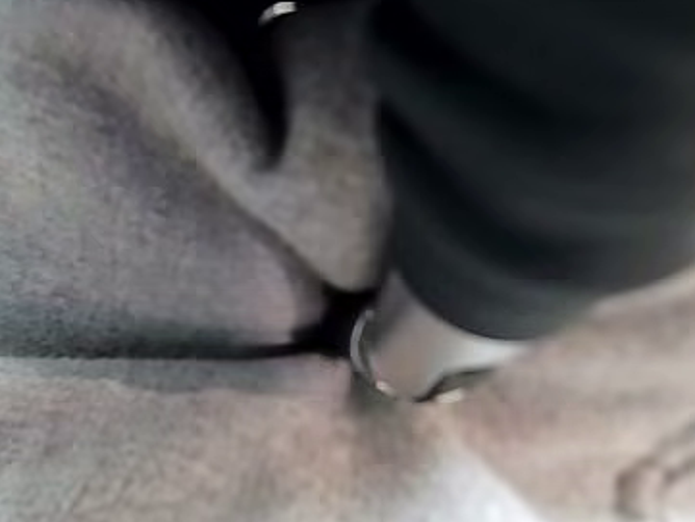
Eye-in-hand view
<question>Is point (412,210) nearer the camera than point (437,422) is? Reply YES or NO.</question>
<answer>YES</answer>
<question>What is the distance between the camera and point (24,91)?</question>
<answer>75 millimetres</answer>
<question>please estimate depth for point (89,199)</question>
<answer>77 millimetres</answer>
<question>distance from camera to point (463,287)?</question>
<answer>75 millimetres</answer>
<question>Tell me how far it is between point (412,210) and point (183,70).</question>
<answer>33 millimetres</answer>
